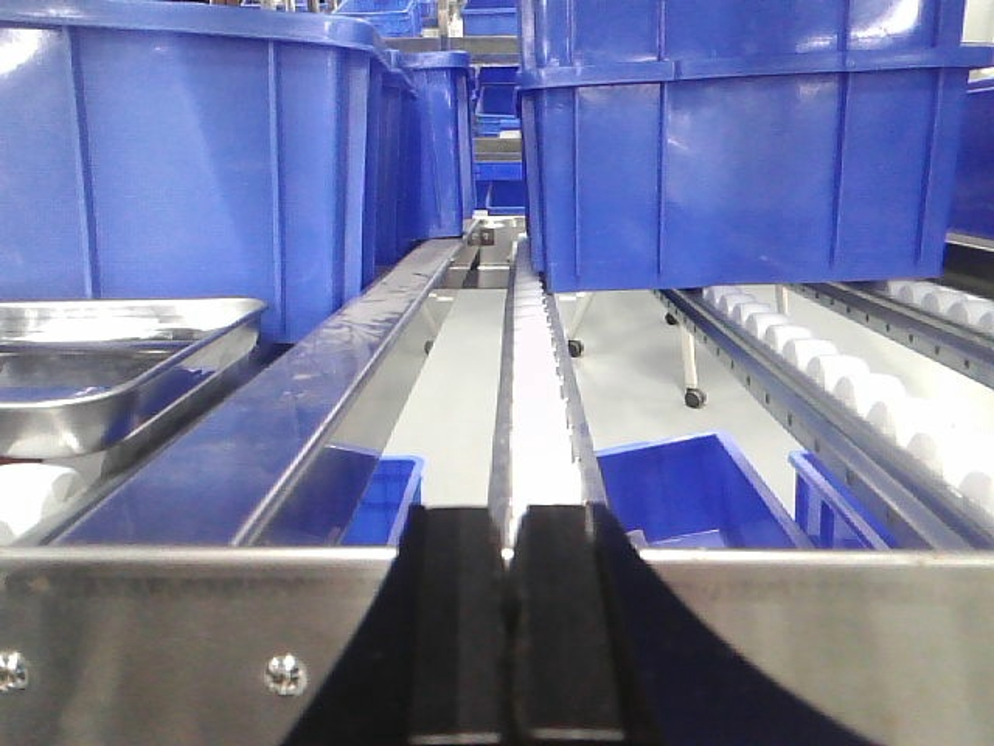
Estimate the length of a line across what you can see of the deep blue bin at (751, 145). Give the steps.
Real size ≈ 32.6 cm
Opposite edges: (525, 145), (955, 145)
Apparent size = 955 − 525 = 430 px
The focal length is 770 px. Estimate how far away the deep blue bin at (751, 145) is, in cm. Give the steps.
Depth = focal length × real size ÷ apparent size = 770 × 32.6 ÷ 430 = 58.4 cm
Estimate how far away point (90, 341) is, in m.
0.385
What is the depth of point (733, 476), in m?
1.175
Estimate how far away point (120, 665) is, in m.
0.147
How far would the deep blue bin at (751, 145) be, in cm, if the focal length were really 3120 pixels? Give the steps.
Depth = focal length × real size ÷ apparent size = 3120 × 32.6 ÷ 430 = 236.5 cm
